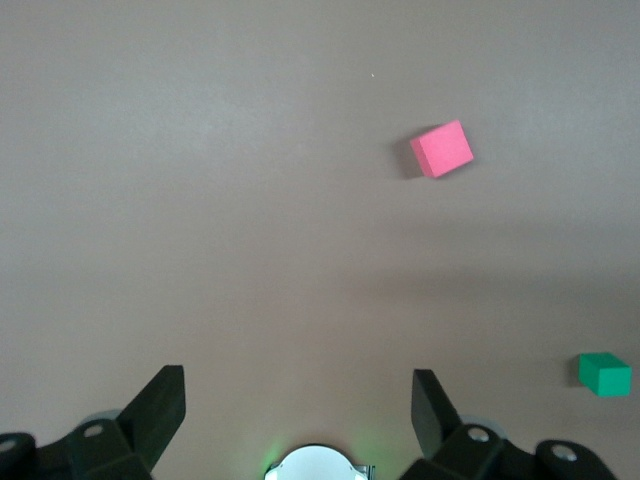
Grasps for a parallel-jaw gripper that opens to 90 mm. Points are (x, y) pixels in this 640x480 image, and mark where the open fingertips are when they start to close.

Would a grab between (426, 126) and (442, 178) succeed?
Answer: Yes

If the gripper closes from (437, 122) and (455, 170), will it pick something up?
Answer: Yes

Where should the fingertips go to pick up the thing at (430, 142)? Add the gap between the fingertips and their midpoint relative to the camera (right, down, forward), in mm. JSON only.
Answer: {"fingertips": [[430, 122], [452, 174]], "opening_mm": 82, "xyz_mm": [173, -140, 565]}

